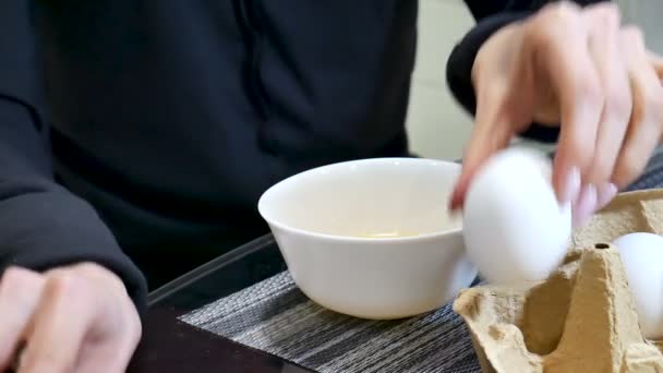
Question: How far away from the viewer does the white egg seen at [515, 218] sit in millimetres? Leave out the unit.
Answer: 519

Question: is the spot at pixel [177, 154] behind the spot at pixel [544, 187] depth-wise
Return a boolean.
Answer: true

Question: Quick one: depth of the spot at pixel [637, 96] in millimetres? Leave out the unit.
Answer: 571

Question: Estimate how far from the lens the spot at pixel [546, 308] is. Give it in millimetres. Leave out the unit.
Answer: 541

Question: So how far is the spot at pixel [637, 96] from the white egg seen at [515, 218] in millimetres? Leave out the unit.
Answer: 103

